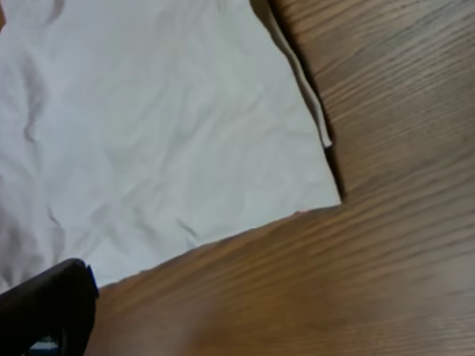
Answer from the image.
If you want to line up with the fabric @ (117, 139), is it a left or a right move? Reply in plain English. Left.
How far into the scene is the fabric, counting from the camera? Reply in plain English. Looks like 43.3 cm.
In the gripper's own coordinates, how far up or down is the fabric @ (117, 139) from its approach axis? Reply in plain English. Move the gripper 12.3 cm down.
